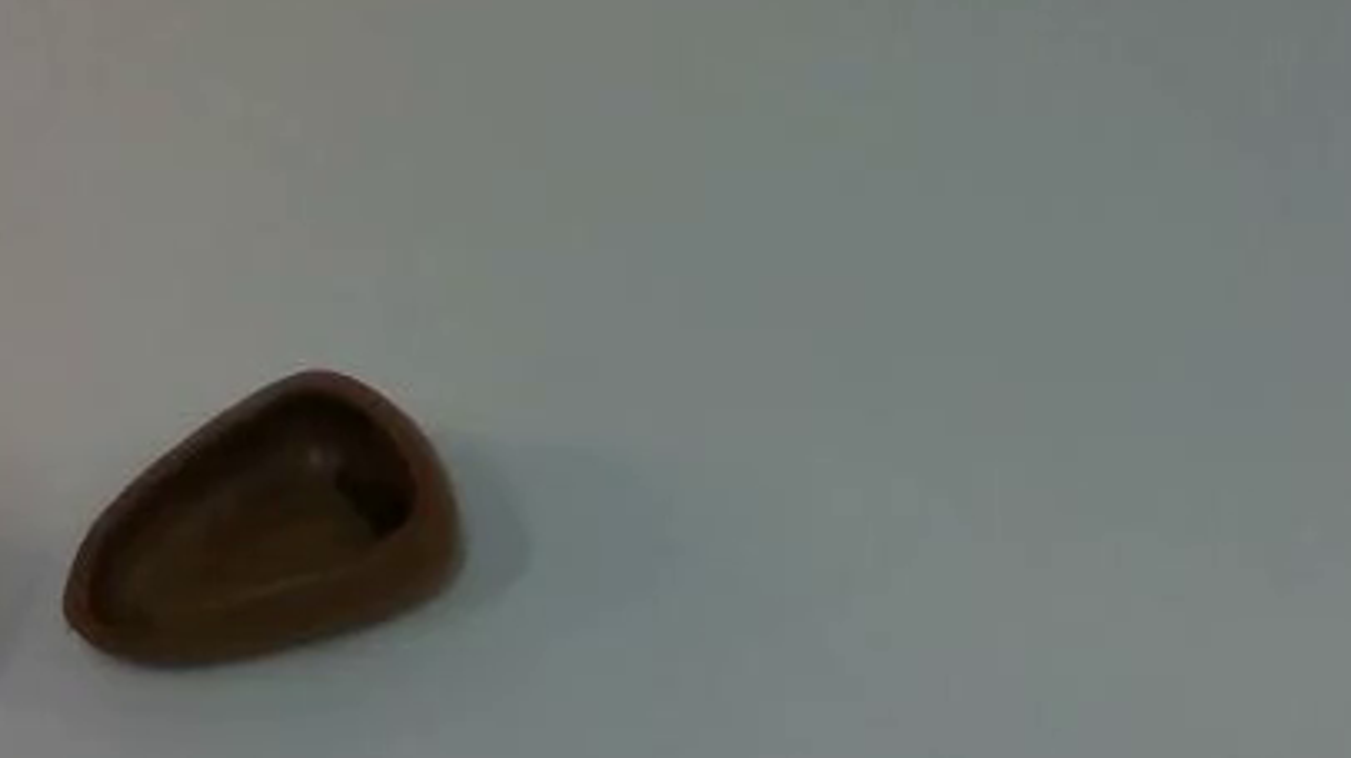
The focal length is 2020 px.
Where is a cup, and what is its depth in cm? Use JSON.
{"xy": [264, 523], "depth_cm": 51.5}
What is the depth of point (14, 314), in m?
0.581
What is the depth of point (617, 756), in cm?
47.4
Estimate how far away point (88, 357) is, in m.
0.568
